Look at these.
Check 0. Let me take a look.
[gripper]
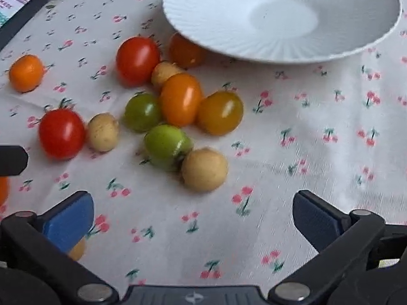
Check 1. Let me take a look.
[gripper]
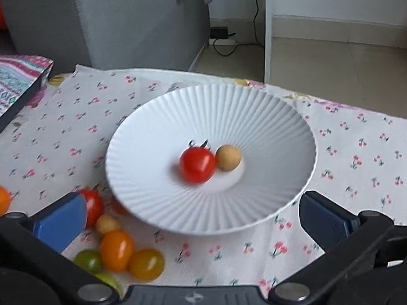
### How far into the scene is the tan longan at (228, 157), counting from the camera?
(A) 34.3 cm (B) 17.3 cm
(A) 34.3 cm

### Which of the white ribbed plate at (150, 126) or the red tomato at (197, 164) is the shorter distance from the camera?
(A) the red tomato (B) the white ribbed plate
(A) the red tomato

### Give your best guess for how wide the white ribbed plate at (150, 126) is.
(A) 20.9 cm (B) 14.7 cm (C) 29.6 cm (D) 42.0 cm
(A) 20.9 cm

